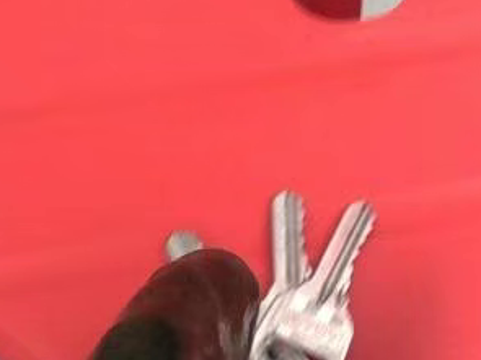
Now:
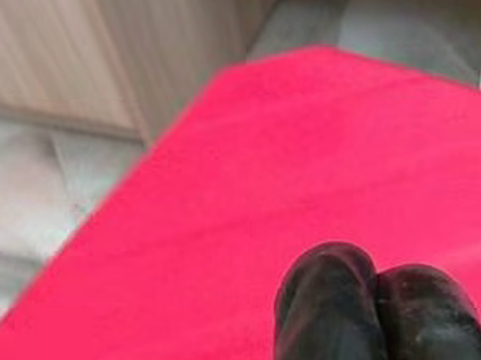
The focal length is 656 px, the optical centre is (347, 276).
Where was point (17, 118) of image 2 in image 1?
out of view
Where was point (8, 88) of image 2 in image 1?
out of view
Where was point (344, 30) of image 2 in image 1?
out of view
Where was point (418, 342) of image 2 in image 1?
on the gripper
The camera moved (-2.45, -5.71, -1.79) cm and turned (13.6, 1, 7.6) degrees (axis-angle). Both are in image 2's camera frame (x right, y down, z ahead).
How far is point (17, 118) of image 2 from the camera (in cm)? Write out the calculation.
Match in image 1: out of view, so can't triangulate
Depth ≈ 88.2 cm
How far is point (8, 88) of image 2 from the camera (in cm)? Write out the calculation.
Match in image 1: out of view, so can't triangulate
Depth ≈ 80.8 cm
